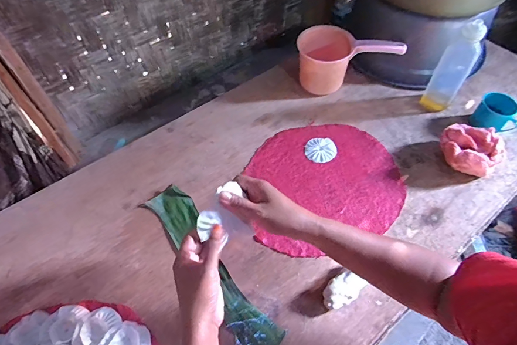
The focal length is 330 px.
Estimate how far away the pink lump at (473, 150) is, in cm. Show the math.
Edge pixels: (441, 150), (505, 150)
True span ≈ 13.9 cm
Apparent span = 505 − 441 = 64 px
Distance from the camera = focal length × true span ÷ apparent span = 330 × 13.9 ÷ 64 = 71.7 cm
